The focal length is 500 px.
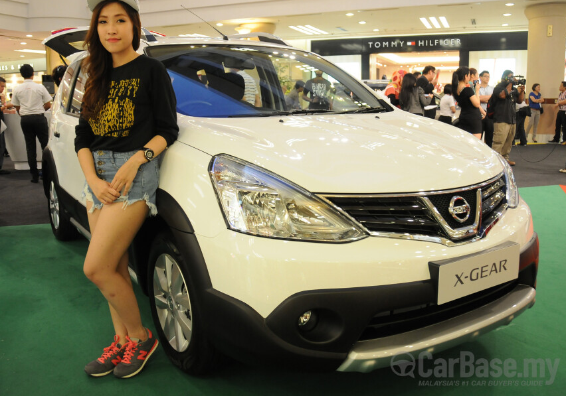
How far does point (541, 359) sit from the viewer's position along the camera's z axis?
2.09 meters

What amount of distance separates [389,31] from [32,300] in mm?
15620

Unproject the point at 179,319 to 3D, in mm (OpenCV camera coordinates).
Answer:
(-389, 457, 1885)

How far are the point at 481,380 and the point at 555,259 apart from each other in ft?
5.53

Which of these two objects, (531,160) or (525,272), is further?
(531,160)

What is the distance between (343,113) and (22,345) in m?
1.83

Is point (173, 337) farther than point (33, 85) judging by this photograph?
No

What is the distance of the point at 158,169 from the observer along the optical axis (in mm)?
1853

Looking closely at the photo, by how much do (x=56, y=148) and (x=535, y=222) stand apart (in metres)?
3.71

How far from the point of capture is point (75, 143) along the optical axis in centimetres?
188

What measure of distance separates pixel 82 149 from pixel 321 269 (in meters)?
1.03

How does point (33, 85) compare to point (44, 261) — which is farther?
point (33, 85)

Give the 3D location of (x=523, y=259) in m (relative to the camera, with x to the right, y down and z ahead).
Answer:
(0.86, 0.22, 1.77)

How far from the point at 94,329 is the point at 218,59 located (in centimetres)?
144

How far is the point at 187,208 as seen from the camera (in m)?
1.68

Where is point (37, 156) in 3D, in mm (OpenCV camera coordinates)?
(-4006, -673, 8147)

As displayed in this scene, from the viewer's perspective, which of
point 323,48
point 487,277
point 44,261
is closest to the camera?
point 487,277

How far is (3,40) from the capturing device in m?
17.2

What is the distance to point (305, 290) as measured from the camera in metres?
1.44

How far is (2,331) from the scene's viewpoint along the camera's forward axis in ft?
7.97

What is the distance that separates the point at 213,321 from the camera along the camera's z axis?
1.59 metres

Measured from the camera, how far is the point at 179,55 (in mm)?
2358

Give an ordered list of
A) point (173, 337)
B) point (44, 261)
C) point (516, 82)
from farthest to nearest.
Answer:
point (516, 82), point (44, 261), point (173, 337)
